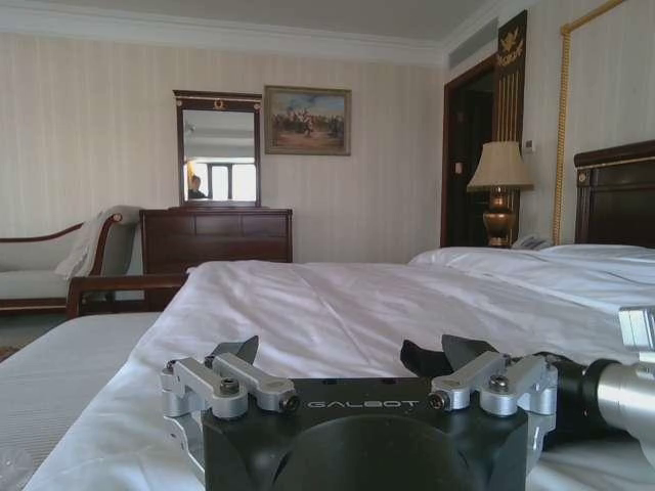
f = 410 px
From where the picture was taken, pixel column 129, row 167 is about 3.45m away.
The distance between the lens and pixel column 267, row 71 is 3.64m.
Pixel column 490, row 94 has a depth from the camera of 3.77m.
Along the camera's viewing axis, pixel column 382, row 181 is 3.96m out.
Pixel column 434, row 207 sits 4.10m from the camera.
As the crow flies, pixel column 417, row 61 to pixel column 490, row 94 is 0.78m.
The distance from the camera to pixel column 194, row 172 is 3.53m.
